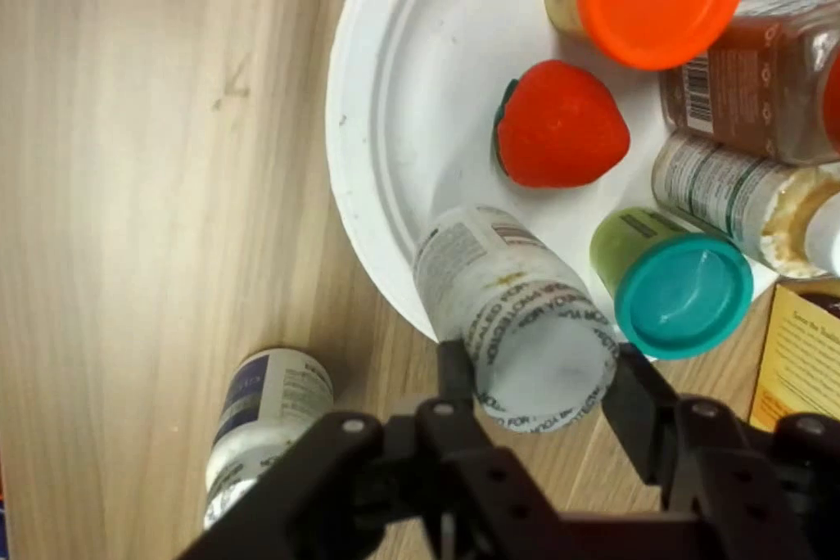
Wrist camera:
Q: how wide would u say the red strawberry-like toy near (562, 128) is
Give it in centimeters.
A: Something like 4.3 cm.
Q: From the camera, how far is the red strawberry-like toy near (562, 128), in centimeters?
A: Somewhere near 20.0 cm.
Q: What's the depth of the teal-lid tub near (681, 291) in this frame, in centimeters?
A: The teal-lid tub near (681, 291) sits about 22.9 cm away.
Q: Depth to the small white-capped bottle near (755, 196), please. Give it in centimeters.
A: Roughly 19.5 cm from the viewpoint.
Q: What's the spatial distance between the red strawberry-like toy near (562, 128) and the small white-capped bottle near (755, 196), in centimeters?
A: About 6.6 cm.
